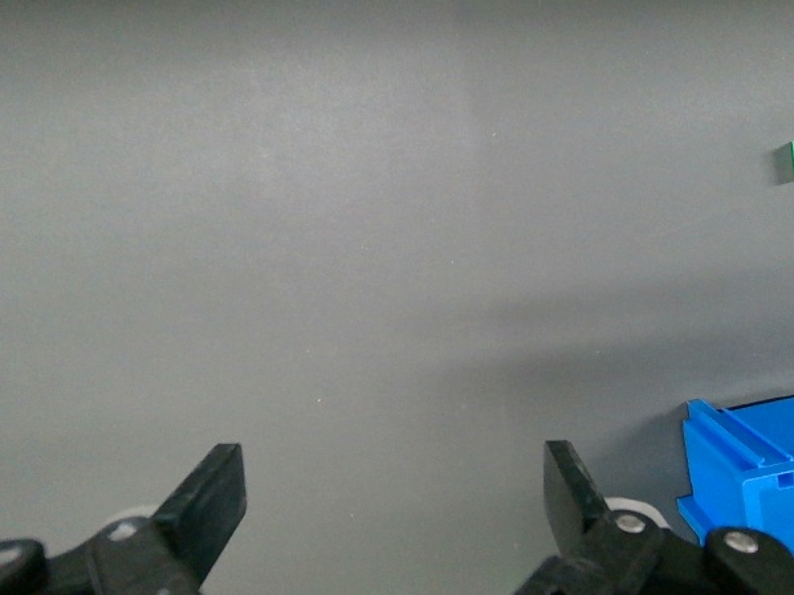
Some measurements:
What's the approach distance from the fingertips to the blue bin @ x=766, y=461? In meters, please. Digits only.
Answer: 0.270
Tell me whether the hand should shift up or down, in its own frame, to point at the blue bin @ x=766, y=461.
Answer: down
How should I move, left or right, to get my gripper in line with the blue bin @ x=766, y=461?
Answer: right
